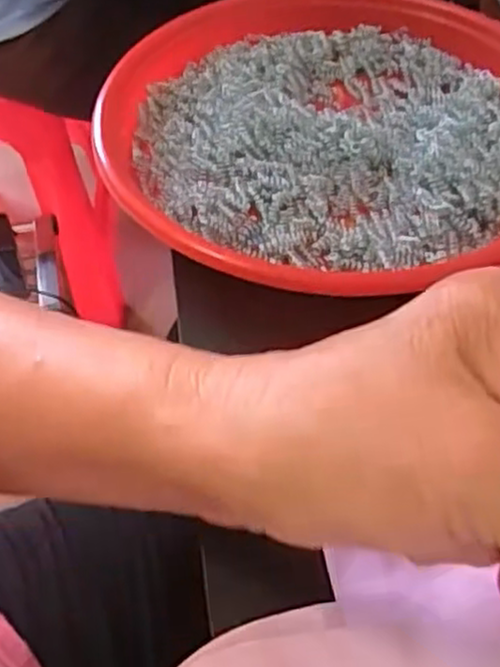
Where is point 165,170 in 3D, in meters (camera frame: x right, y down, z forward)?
(-0.043, -0.084, 0.370)

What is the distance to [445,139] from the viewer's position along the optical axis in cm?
37.1

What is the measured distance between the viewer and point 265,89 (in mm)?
398

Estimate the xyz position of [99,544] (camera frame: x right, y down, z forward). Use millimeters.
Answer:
(-91, 123, 459)

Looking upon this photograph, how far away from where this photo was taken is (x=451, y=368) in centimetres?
17.9

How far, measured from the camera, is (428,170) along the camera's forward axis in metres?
0.36

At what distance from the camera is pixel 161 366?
8.66 inches

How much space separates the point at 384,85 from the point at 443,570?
269mm

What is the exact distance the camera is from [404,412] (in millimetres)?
177

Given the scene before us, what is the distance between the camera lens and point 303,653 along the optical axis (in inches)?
9.51

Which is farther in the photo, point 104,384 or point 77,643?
point 77,643

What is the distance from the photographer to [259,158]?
0.37 m

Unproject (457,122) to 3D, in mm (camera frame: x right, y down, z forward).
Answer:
(105, -108, 379)

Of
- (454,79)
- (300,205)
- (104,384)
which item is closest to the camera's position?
(104,384)

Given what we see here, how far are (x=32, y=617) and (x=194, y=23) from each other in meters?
0.36

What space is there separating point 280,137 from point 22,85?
0.61 meters

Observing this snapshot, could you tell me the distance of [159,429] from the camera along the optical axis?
20.5cm

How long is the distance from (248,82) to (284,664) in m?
0.29

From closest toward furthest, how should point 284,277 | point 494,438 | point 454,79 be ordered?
point 494,438
point 284,277
point 454,79

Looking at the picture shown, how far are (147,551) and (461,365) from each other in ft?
1.04

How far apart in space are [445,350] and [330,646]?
0.362ft

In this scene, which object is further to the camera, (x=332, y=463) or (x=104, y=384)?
(x=104, y=384)

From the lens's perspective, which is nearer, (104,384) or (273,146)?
(104,384)
